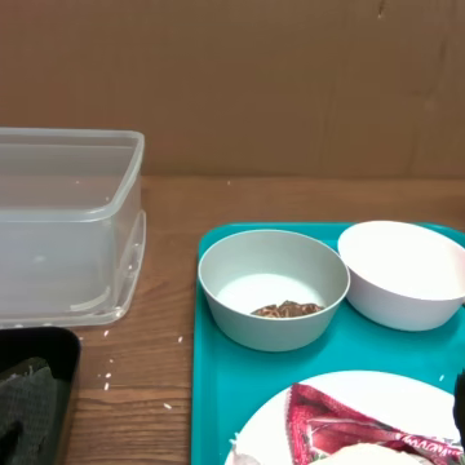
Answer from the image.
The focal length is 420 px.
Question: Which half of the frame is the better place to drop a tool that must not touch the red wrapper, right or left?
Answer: left

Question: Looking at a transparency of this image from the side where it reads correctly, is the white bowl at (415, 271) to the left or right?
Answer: right

